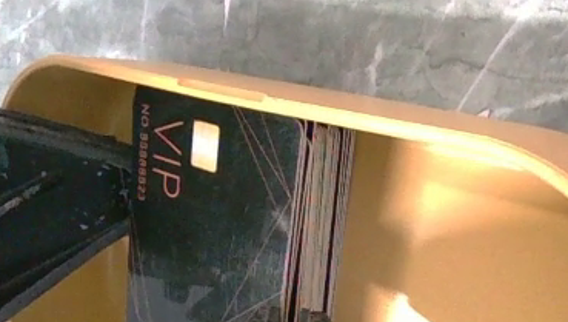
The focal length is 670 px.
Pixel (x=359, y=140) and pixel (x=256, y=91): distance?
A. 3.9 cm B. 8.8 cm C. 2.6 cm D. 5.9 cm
A.
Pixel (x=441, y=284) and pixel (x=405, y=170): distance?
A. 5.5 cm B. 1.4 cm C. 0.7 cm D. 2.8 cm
D.
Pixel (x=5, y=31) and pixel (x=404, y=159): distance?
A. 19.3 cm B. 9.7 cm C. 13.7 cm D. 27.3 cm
A.
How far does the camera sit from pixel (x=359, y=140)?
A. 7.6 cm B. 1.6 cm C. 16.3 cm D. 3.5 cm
C.
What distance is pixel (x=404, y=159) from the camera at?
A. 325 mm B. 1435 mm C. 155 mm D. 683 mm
C.
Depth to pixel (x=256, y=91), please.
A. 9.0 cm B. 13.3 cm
B.
